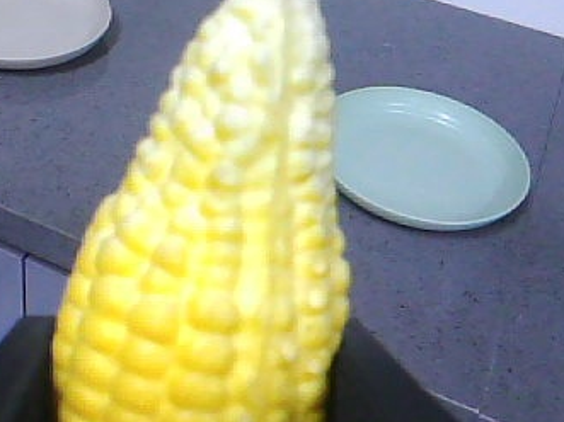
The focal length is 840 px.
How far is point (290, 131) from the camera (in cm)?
9.8
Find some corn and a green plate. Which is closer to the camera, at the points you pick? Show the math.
Corn: pixel (201, 319), depth ≈ 9.1 cm
Green plate: pixel (425, 162), depth ≈ 80.6 cm
Depths: 9.1 < 80.6
Closer to the camera: corn
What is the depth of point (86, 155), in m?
0.78
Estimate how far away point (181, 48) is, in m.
0.92
